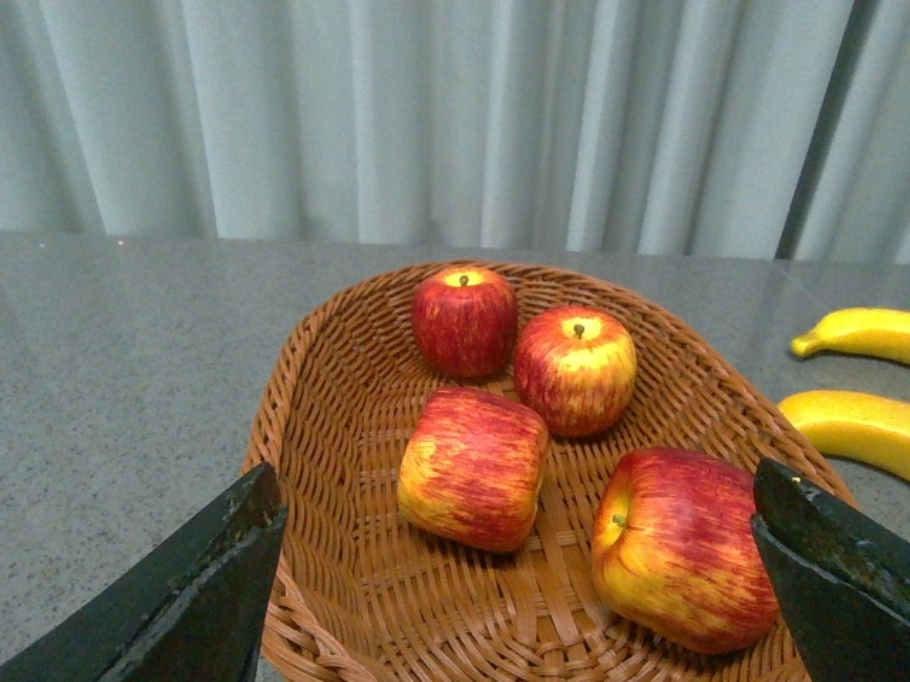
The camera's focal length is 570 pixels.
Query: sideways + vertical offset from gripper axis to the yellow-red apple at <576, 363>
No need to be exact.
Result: To center the yellow-red apple at <576, 363> on the tool axis, the gripper moves 55 millimetres to the right and 86 millimetres down.
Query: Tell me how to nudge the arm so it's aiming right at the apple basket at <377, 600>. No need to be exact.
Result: The sideways and vertical offset from the gripper's axis to the apple basket is 41 millimetres to the left and 139 millimetres down.
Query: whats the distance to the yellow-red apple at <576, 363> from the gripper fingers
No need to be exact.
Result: The separation between the fingertips and the yellow-red apple at <576, 363> measures 204 millimetres.
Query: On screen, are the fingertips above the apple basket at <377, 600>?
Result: Yes.
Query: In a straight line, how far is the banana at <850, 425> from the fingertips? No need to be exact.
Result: The banana at <850, 425> is located 321 millimetres from the end effector's fingertips.
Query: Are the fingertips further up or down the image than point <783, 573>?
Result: In the image, the fingertips appear further up.
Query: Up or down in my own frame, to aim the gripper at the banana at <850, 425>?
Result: To aim directly at the banana at <850, 425>, the end effector must shift, in its own frame, down.
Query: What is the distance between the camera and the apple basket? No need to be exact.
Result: The apple basket has a depth from the camera of 236 millimetres.
